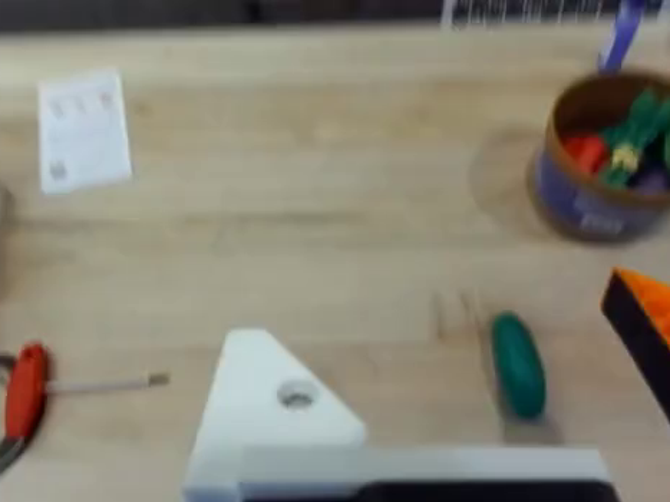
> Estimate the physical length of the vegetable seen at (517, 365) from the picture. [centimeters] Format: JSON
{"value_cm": 8.5}
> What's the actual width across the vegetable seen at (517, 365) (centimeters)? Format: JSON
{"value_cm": 3.6}
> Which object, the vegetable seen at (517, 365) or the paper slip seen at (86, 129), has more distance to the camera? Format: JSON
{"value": "paper slip"}
